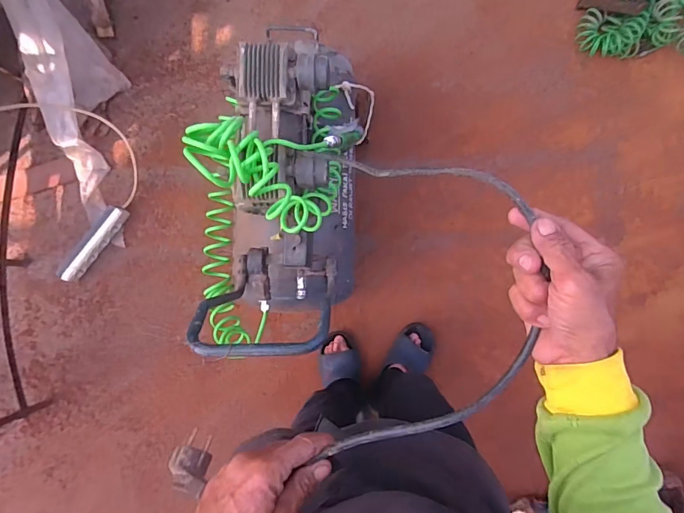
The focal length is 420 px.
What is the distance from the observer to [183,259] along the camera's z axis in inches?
50.28

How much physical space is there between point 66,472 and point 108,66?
44.36 inches

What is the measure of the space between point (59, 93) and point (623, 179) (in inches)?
63.51

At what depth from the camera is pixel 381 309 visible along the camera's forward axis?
1237 mm

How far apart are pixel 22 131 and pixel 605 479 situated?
1.53 m

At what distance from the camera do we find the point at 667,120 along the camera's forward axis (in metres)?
1.20

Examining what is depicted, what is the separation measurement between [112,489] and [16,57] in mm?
1168

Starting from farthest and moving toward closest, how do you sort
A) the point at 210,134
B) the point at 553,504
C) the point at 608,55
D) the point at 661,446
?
the point at 661,446, the point at 608,55, the point at 210,134, the point at 553,504

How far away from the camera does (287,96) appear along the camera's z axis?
0.72m

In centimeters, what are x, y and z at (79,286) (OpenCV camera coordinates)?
(-73.1, 8.1, 126.4)

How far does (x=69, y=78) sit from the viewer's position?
1.16 meters

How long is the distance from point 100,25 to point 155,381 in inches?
41.10

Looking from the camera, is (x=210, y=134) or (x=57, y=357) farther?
(x=57, y=357)

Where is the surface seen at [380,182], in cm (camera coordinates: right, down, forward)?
(11.5, -21.4, 120.3)

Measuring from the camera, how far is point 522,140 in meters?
1.25

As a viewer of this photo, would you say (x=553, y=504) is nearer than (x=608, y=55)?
Yes

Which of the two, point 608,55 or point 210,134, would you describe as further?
point 608,55

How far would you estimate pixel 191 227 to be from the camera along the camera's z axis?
1285 millimetres

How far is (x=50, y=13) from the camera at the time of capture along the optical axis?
1080 millimetres

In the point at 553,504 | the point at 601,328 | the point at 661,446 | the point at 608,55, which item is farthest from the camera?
the point at 661,446

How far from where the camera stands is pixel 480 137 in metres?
1.26

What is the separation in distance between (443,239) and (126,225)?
3.005ft

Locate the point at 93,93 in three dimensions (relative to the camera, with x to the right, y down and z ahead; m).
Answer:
(-0.702, -0.469, 1.248)
